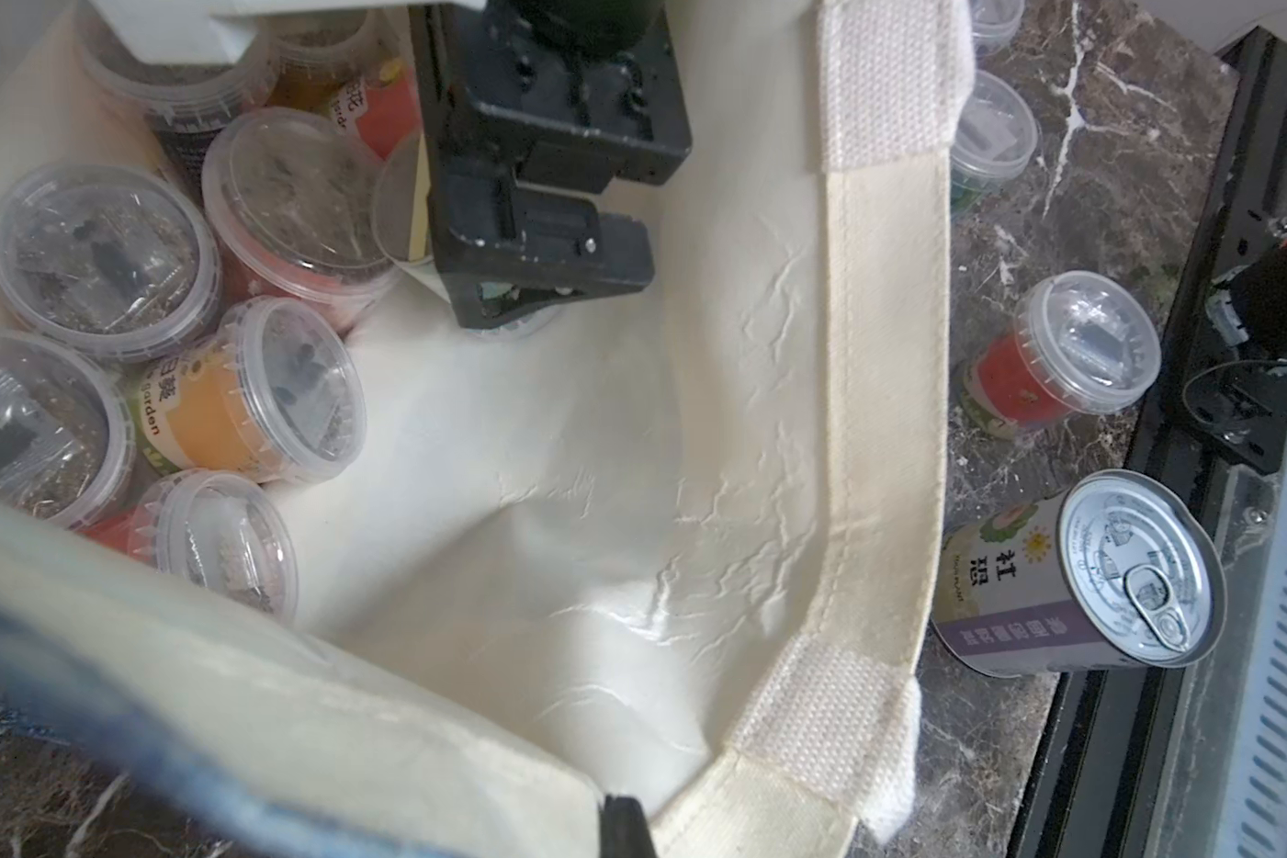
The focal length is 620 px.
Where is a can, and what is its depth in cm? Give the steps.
Location: (1055, 597)
Edge pixels: (1072, 487), (1082, 671)
Size in the image = √((1082 − 1072)² + (671 − 487)²) = 184 px
Real size ≈ 7.1 cm
Depth = focal length × real size ÷ size in the image = 620 × 7.1 ÷ 184 = 23.9 cm
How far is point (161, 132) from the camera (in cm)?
23.5
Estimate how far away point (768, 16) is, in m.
0.167
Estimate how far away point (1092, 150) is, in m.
0.446
